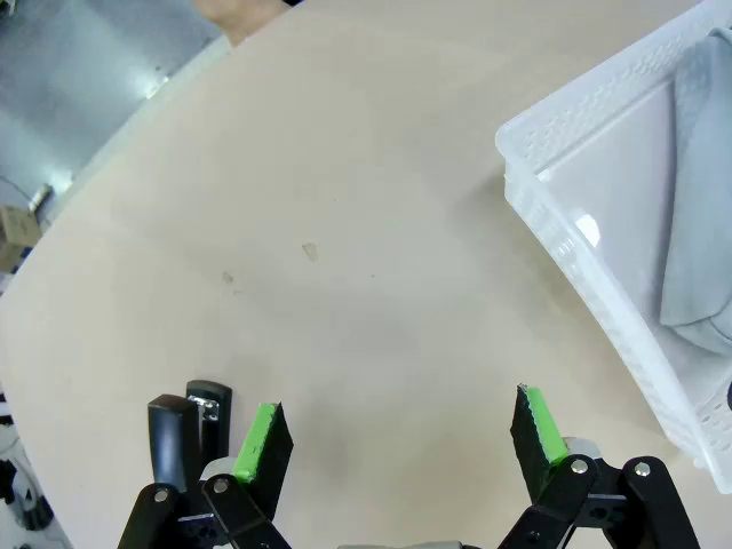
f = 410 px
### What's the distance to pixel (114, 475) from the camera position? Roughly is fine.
265 millimetres

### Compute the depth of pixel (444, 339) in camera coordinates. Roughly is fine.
239 millimetres

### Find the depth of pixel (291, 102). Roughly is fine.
279 millimetres

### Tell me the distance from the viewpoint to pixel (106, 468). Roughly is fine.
267 millimetres

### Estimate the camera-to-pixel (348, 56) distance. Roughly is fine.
277 millimetres

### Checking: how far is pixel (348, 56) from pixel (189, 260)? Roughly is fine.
189 millimetres

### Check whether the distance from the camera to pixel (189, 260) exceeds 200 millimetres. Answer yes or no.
Yes

